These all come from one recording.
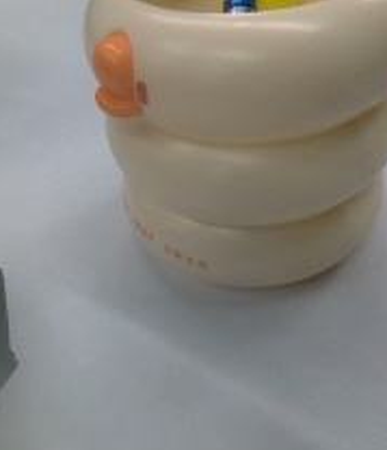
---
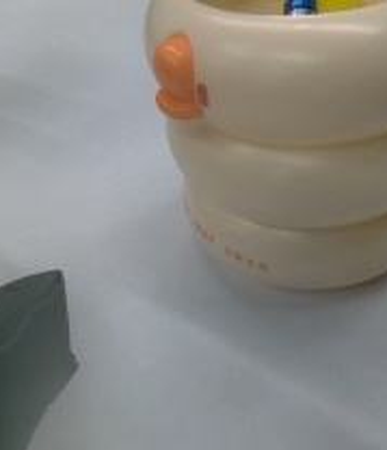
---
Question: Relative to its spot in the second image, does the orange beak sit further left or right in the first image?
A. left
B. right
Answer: A. left

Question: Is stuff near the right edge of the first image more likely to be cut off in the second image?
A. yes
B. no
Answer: A. yes

